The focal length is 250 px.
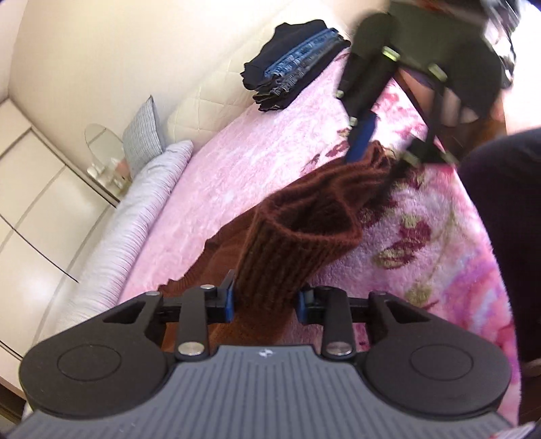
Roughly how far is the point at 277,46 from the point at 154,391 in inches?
30.22

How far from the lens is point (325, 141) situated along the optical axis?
0.364m

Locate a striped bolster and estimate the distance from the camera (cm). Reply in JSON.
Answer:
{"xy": [135, 216], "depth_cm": 91.2}

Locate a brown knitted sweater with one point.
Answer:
[304, 216]

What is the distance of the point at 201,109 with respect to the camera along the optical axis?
1.084m

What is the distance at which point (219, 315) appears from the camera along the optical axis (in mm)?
98

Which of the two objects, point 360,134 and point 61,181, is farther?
point 61,181

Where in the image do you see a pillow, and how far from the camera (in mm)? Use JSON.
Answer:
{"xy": [142, 134], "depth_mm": 1210}

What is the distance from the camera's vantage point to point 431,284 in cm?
14.6

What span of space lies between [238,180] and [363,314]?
0.475 metres

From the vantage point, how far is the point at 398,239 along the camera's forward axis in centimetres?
18.8

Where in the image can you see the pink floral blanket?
(256, 142)

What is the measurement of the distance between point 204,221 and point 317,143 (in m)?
0.294

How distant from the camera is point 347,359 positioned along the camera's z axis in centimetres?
6.2

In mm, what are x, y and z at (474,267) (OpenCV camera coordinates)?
(131, 27, 127)

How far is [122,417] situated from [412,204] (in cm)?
22.7

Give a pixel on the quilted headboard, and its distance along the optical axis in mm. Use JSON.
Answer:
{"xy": [213, 103], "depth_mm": 1056}

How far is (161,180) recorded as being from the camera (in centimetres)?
104.8

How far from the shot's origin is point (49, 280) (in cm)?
141.9

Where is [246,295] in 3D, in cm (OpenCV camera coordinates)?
(-1.1, 3.2, 11.5)

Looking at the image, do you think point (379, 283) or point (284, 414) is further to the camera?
point (379, 283)

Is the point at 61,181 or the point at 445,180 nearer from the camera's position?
the point at 445,180
